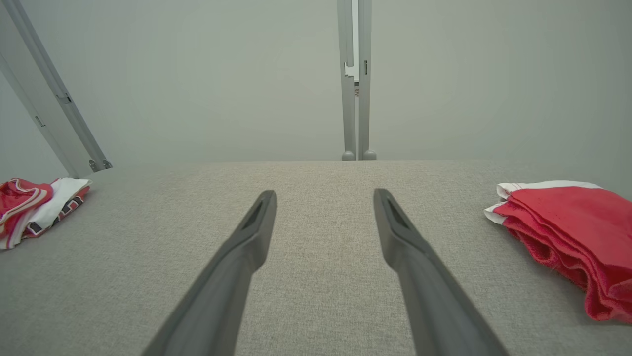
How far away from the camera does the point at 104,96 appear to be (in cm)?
82.3

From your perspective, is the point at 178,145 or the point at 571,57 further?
the point at 178,145

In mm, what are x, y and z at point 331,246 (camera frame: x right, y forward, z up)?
(18, 272, -78)

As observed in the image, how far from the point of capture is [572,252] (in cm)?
19.2

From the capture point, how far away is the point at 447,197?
331 mm

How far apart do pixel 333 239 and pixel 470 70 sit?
611mm

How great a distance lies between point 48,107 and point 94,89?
168 mm

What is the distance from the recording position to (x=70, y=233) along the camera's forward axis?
1.136 feet

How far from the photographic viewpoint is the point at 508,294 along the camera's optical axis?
209 millimetres

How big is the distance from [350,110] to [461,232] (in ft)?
1.712

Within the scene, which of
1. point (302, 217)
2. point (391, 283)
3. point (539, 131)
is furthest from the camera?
point (539, 131)

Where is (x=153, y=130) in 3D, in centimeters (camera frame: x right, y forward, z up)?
(-58.1, 86.7, 16.7)

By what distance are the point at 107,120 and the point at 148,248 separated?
2.800 feet

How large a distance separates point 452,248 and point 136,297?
0.334 metres

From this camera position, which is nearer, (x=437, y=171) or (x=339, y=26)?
(x=437, y=171)

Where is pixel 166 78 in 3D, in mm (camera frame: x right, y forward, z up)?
(-472, 759, 312)

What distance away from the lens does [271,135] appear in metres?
0.800

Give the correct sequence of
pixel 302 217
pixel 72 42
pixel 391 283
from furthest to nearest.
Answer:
1. pixel 72 42
2. pixel 302 217
3. pixel 391 283

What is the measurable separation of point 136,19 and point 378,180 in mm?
826

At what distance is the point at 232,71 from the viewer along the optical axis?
716mm

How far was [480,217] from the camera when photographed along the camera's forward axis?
29.1 cm

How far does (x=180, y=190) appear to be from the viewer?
1.362ft

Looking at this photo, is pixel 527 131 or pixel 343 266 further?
pixel 527 131
